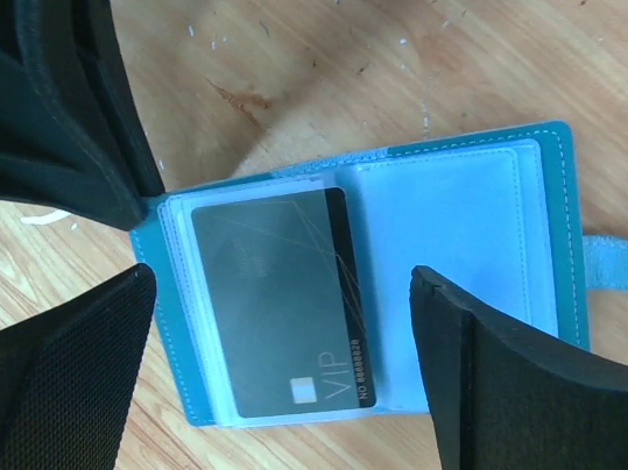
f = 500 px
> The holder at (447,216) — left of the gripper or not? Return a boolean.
False
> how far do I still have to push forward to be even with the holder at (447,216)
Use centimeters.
2.9 centimeters
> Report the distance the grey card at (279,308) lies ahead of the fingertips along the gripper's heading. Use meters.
0.008 meters
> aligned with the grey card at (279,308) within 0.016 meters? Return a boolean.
False
